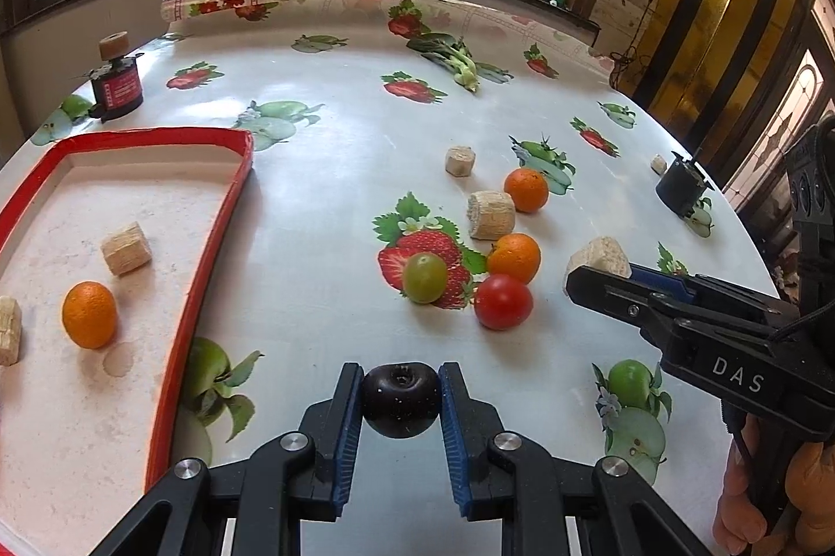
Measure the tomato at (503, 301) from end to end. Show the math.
True size ≈ 2.9 cm
Edges: (503, 274), (503, 328)
Apparent size = 328 - 274 = 54 px
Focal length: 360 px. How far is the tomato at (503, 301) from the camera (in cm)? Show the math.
Depth = focal length × true size / apparent size = 360 × 2.9 / 54 = 19.3 cm
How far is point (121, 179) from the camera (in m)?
0.21
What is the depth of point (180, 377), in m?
0.14
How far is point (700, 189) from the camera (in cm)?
31.8
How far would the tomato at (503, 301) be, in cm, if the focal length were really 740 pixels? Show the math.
Depth = focal length × true size / apparent size = 740 × 2.9 / 54 = 39.7 cm
